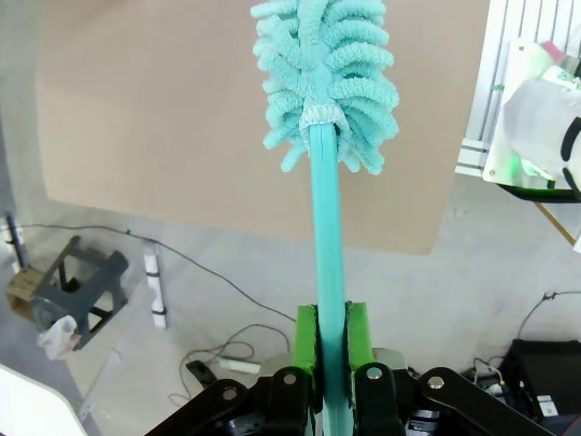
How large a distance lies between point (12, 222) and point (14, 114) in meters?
0.628

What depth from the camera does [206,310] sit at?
178.9cm

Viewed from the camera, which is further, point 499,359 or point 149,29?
point 499,359

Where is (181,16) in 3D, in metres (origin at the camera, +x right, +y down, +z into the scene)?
(-0.133, -0.240, 0.414)

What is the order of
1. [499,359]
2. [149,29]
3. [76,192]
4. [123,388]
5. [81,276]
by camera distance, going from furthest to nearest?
[123,388] > [81,276] > [499,359] > [76,192] > [149,29]

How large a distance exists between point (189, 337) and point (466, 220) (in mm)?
1424

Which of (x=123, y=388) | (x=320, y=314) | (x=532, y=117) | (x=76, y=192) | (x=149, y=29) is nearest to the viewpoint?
(x=320, y=314)

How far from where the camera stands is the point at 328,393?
0.407ft

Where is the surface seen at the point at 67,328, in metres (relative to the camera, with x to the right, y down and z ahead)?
(-0.907, 0.447, 1.362)

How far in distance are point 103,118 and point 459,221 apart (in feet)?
4.338

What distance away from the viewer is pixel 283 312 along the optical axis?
1.723m

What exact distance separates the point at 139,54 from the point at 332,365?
1.488ft

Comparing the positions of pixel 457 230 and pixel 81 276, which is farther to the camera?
pixel 81 276

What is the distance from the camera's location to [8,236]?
5.983ft

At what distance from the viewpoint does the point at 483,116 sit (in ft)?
1.799

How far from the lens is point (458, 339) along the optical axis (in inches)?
66.09

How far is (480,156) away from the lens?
57.7 centimetres

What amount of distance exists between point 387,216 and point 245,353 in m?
1.580

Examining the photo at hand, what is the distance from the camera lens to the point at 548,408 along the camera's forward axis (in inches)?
50.17

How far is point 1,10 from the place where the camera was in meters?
1.236

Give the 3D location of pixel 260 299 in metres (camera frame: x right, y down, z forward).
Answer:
(-0.132, 0.363, 1.709)

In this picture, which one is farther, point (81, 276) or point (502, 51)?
point (81, 276)

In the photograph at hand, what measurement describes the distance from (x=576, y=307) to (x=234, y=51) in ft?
6.380
